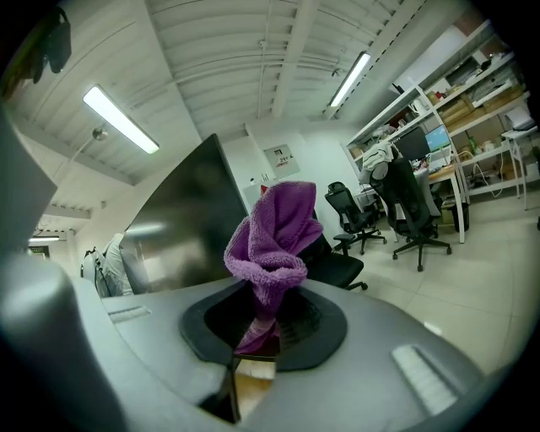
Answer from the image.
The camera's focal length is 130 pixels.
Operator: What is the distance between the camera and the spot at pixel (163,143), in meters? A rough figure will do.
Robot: approximately 1.51 m
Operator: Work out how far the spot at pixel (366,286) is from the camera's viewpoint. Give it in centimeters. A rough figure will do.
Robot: approximately 92 cm
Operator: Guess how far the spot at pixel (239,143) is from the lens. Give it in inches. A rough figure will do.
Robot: approximately 83 in
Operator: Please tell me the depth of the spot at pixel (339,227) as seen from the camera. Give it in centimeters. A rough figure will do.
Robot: approximately 204 cm
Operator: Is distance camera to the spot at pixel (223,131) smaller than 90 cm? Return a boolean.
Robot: false
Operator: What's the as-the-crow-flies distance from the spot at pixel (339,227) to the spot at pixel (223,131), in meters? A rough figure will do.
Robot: approximately 2.67 m
